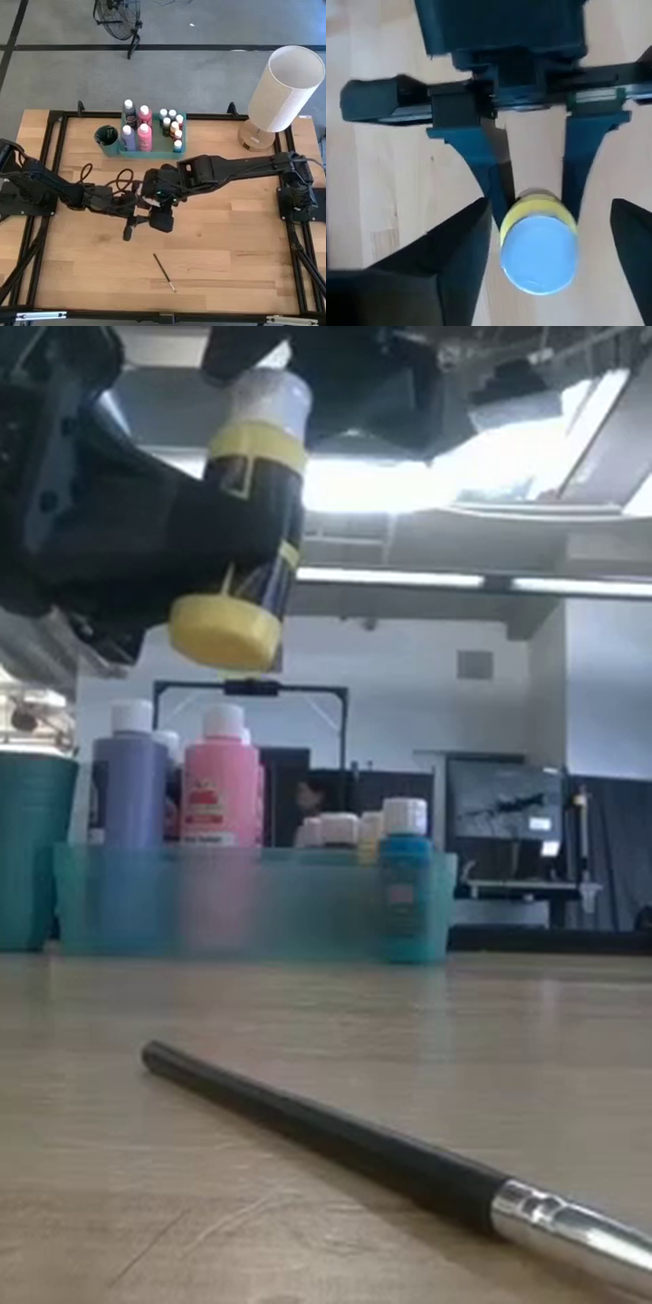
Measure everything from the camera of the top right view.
(1) what is distance of the white cap at (539, 253) to the camera
In metres, please. Round it. Number only.
Solution: 0.10
